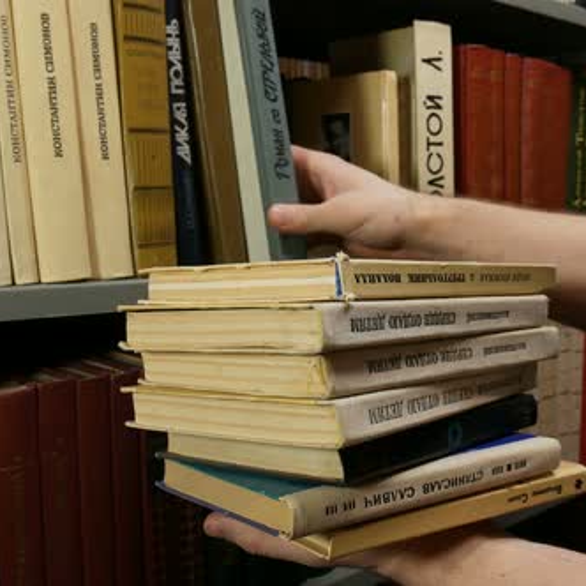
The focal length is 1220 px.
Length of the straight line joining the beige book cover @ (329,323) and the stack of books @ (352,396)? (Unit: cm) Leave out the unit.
5.1
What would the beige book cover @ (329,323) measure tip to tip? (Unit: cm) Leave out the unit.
24.1
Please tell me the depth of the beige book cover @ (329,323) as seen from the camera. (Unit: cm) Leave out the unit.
65.7
